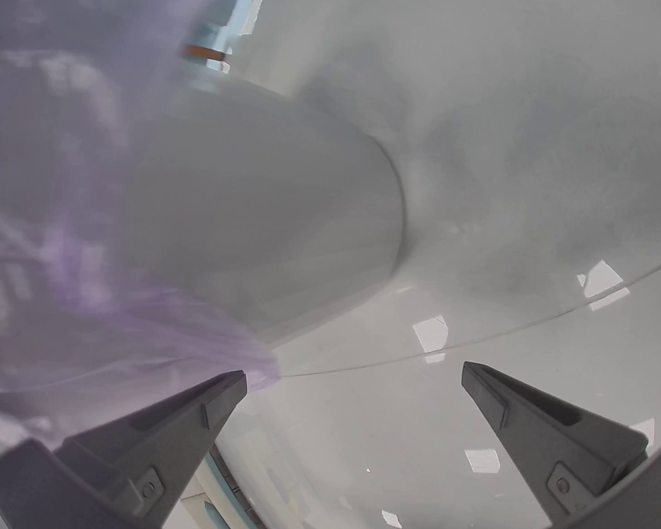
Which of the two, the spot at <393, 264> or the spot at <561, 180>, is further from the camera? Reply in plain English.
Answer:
Looks like the spot at <393, 264>.
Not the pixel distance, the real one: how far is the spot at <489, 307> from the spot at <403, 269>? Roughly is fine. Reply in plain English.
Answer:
Roughly 76 mm.
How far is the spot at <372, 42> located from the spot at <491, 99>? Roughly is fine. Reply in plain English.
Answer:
It's about 136 mm.
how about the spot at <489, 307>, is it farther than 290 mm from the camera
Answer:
no
